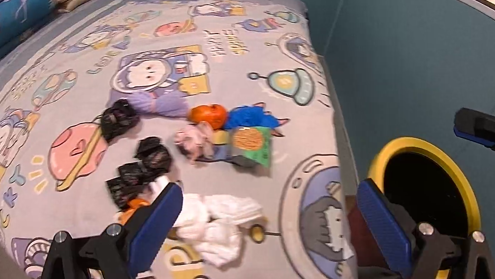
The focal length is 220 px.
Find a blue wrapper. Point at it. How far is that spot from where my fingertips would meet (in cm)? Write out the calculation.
Where the fingertips would meet: at (269, 179), depth ≈ 13.1 cm
Blue wrapper: at (248, 117), depth ≈ 38.7 cm
Ahead = object depth - fingertip depth = 38.7 - 13.1 = 25.6 cm
Right of the fingertips ≈ -3.8 cm
Down from the fingertips ≈ -4.4 cm
Straight-line distance = √(ahead² + right² + down²) = √(25.6² + (-3.8)² + (-4.4)²) = 26.3 cm
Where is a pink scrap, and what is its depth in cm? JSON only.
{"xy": [194, 141], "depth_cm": 31.2}
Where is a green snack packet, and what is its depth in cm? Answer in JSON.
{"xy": [251, 147], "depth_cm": 31.9}
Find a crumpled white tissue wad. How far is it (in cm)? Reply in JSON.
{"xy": [219, 222], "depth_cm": 23.3}
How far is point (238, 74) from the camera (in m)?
0.53
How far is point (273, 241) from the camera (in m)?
0.26
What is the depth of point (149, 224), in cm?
7.3
